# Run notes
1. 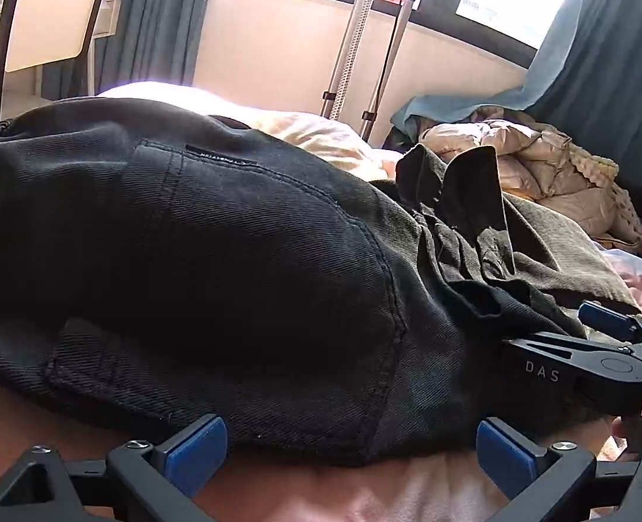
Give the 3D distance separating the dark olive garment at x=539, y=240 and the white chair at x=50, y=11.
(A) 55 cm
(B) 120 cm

B

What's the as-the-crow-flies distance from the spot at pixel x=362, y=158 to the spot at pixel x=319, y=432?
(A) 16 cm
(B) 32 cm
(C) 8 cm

B

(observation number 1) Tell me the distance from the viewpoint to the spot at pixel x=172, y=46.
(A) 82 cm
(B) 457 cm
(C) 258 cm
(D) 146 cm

D

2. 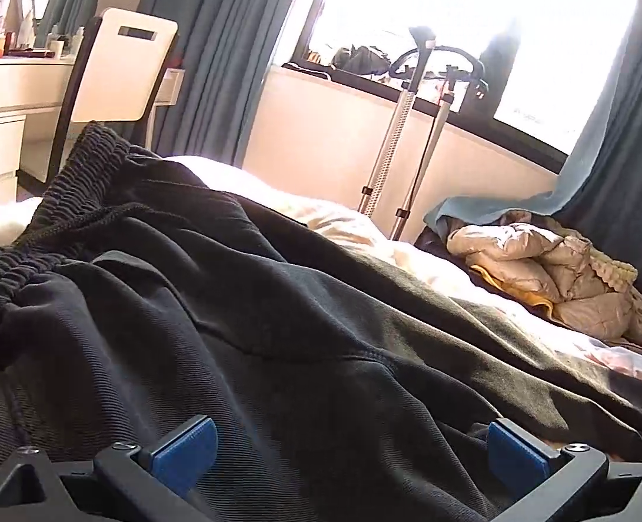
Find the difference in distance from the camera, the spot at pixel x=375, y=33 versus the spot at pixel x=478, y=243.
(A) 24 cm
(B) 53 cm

B

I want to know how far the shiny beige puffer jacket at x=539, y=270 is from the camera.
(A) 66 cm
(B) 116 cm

B

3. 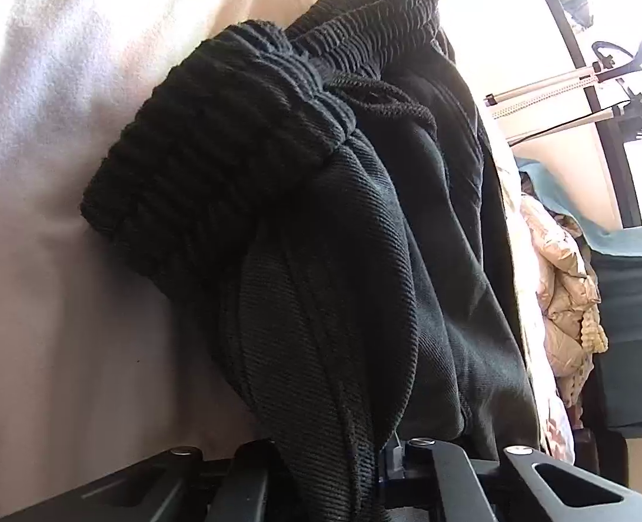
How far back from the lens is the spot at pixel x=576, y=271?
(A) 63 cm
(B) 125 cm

B

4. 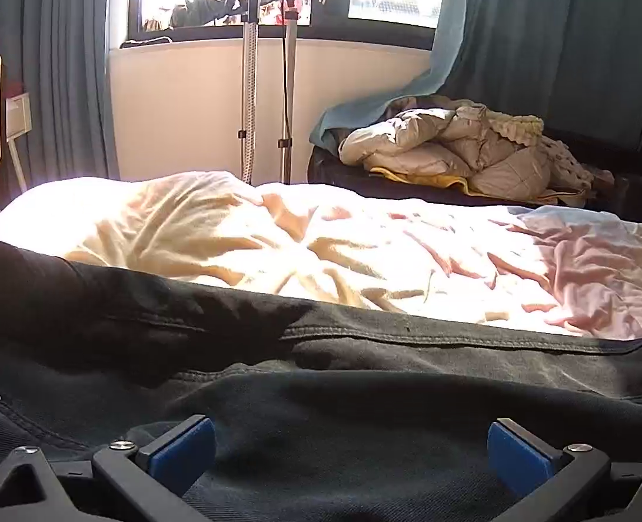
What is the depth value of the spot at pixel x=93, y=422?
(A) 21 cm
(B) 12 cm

A

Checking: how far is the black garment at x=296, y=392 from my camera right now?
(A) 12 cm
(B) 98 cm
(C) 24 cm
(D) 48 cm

C

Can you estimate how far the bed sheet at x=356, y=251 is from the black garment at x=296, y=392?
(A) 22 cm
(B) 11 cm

A

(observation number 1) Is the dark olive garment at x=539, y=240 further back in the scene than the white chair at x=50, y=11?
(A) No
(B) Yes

A

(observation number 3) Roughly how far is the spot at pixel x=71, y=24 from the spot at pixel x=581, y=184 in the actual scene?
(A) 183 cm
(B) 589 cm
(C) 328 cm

A

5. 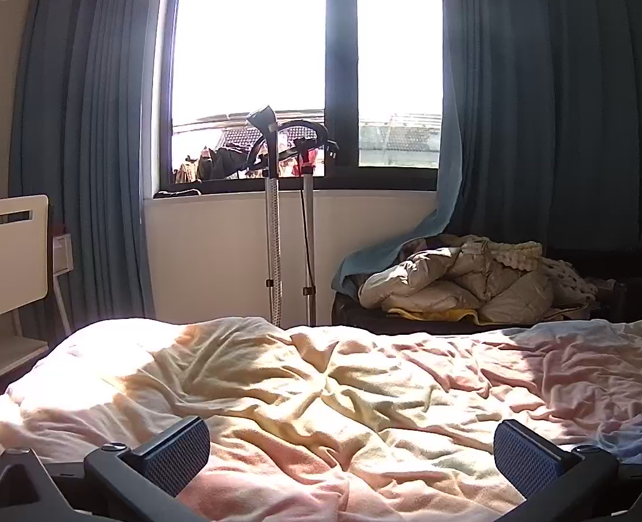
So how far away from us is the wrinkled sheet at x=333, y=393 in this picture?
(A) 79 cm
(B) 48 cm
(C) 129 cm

B

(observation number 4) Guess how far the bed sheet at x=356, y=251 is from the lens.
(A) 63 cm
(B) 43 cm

B

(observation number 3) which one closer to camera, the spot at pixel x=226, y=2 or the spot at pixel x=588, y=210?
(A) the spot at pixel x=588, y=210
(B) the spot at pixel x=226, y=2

B

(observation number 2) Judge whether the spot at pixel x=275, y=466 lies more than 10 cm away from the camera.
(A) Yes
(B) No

A

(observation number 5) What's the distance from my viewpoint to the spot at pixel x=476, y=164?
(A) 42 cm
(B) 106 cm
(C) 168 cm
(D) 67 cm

C

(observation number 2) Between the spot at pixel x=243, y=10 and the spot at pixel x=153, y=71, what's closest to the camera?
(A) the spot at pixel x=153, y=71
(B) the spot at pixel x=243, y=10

A

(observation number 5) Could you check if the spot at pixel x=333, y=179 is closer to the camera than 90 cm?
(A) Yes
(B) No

B

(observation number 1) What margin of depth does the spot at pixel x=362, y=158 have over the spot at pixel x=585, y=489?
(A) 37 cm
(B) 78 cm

A

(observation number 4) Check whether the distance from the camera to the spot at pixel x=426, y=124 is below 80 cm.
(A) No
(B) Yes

A

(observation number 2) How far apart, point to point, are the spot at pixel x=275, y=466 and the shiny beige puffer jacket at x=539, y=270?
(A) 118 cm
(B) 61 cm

A

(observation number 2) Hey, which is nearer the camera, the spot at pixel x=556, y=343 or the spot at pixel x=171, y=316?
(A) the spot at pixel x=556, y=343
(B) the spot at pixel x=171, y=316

B

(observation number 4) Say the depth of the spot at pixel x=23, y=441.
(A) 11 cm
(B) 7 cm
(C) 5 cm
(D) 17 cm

D

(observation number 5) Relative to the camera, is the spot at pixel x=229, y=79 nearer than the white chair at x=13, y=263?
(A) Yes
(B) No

B

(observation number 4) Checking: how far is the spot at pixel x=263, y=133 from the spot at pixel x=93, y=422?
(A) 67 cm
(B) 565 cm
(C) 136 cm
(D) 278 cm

C

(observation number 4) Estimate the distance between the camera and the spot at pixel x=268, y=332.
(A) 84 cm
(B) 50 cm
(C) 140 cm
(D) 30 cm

D

